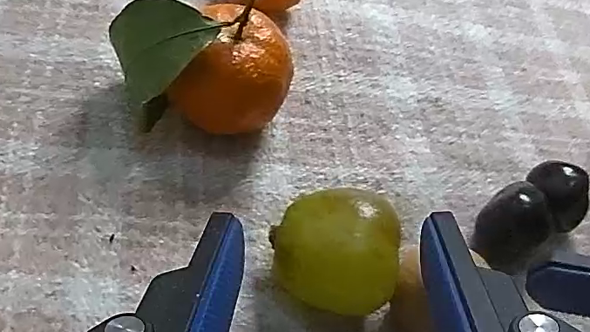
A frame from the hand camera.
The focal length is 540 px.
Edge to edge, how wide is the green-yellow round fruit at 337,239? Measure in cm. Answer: 3.1 cm
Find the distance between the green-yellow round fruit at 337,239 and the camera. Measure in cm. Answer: 12.3 cm
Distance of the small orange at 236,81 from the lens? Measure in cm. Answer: 14.0 cm
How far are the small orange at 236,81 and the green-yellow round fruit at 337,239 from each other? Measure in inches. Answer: 1.9 in
